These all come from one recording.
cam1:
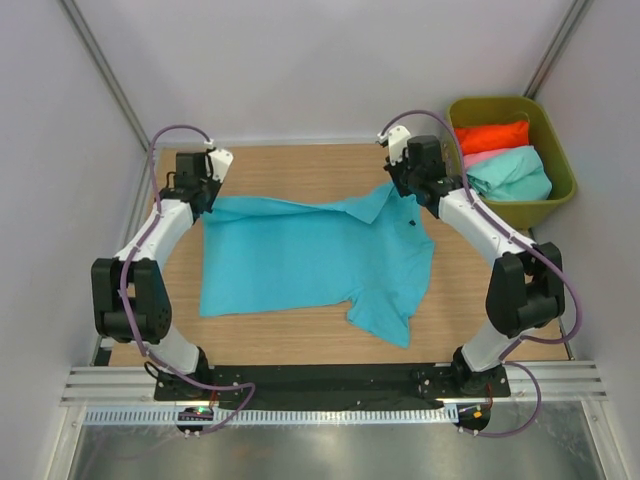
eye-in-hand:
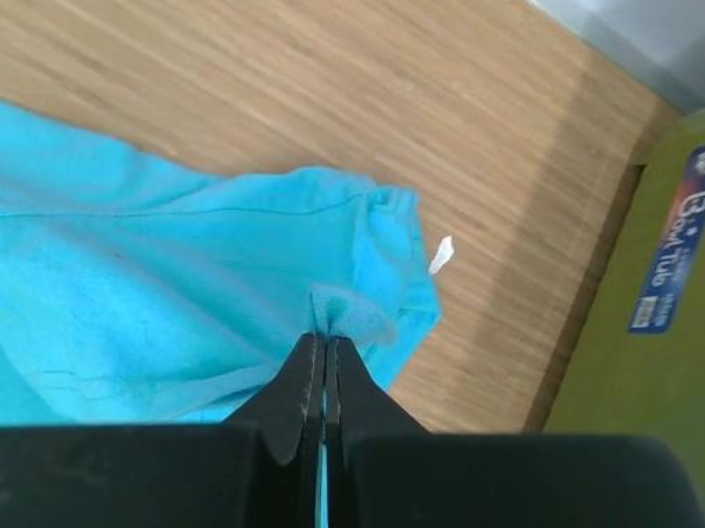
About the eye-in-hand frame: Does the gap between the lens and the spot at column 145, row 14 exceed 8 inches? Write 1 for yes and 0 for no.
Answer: 1
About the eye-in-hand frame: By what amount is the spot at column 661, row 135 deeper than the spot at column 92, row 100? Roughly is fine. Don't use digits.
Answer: Four inches.
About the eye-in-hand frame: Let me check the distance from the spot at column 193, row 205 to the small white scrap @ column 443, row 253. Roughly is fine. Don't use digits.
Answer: Six inches.
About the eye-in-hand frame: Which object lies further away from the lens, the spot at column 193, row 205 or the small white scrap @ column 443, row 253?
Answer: The small white scrap @ column 443, row 253.
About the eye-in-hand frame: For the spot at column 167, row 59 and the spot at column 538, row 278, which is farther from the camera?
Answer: The spot at column 538, row 278.
